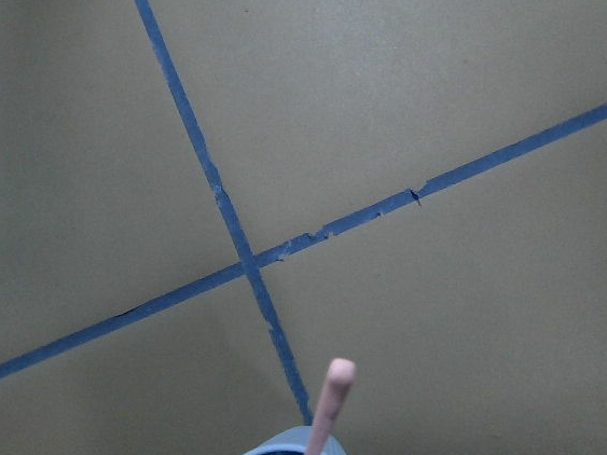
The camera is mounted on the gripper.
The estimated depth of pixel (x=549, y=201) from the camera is 342 millimetres.
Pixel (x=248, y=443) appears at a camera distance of 333 millimetres.
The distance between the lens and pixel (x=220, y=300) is 351 millimetres.
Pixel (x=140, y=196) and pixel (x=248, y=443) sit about 191 millimetres from each other.
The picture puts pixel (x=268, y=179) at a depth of 362 millimetres.
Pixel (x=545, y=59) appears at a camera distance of 359 millimetres.
